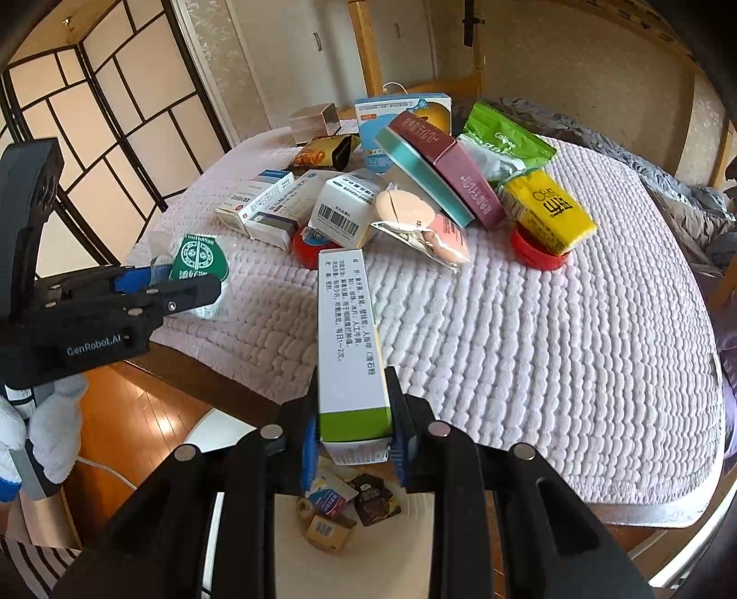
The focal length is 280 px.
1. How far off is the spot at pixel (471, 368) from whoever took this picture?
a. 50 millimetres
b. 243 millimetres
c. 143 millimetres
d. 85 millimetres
c. 143 millimetres
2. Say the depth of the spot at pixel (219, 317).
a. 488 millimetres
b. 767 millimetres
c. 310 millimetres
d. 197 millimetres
d. 197 millimetres
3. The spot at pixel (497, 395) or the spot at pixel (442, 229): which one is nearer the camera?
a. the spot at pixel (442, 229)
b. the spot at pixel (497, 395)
b. the spot at pixel (497, 395)
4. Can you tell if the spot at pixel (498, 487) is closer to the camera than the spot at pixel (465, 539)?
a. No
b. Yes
a. No
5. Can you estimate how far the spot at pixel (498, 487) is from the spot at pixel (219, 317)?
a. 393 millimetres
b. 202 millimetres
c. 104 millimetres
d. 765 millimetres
b. 202 millimetres
